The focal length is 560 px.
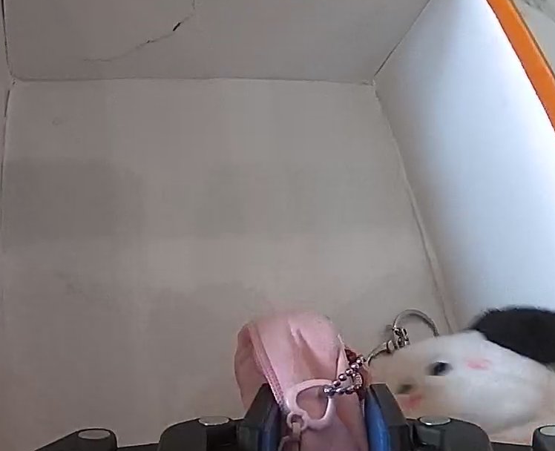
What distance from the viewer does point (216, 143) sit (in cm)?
26.6

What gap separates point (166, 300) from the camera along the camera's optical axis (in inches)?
8.86

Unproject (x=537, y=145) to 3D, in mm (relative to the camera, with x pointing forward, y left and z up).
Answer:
(204, -103, 34)

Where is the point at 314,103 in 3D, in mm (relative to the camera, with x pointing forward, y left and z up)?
(296, -20, 66)

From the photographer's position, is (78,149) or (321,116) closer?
(78,149)

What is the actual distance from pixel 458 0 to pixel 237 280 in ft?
0.55

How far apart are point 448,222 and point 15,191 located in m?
0.20

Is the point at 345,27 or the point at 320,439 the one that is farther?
the point at 345,27

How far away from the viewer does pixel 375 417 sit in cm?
11.6

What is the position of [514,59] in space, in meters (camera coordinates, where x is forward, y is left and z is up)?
(0.211, -0.098, 0.071)

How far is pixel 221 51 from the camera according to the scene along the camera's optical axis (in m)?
0.26

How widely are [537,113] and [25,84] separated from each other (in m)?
0.23

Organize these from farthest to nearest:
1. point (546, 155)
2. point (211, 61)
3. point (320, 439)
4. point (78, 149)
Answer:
point (211, 61) > point (78, 149) > point (546, 155) > point (320, 439)

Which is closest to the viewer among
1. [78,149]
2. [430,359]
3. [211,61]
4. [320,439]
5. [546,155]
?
[320,439]

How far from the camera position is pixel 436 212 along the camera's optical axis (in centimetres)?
27.3

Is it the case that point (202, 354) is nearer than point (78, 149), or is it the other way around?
point (202, 354)

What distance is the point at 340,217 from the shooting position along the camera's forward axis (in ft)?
0.88

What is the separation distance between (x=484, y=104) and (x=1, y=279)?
0.714ft

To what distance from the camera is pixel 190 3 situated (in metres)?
0.23

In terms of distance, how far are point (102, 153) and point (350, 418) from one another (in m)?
0.17

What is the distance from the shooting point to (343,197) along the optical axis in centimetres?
27.5

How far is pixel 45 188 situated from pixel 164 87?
80mm

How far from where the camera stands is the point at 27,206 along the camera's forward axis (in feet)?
0.73
